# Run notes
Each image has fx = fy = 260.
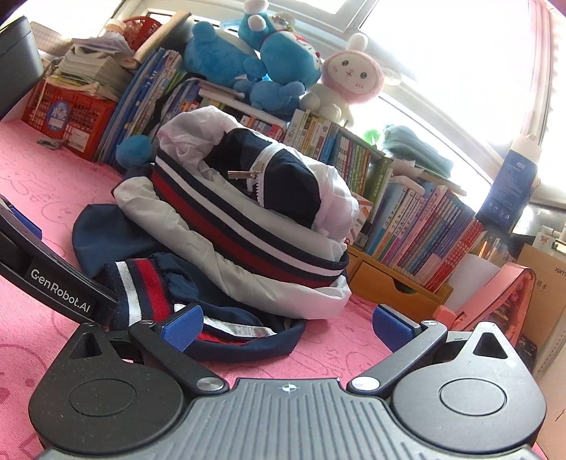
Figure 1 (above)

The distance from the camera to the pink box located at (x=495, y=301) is 35.1 centimetres.
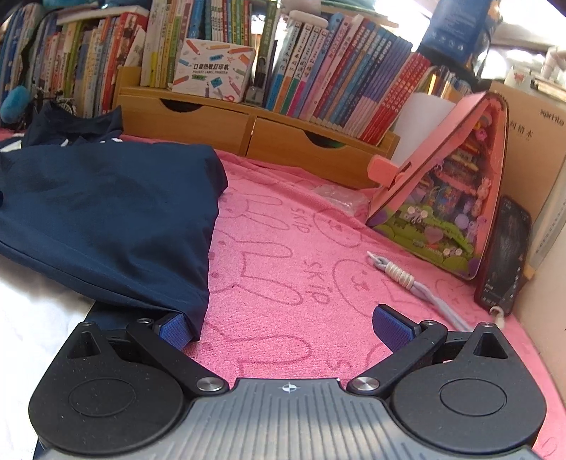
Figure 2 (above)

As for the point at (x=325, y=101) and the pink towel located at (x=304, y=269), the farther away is the point at (x=325, y=101).
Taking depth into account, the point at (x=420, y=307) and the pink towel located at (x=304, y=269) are 12.0 centimetres apart.
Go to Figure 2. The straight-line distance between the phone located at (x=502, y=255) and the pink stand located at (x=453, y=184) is 12.2 centimetres.
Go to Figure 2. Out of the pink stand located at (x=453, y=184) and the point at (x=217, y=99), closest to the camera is the pink stand located at (x=453, y=184).
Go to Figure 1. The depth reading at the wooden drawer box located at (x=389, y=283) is 51.9 centimetres.
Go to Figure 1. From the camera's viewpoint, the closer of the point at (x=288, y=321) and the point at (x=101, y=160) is the point at (x=288, y=321).
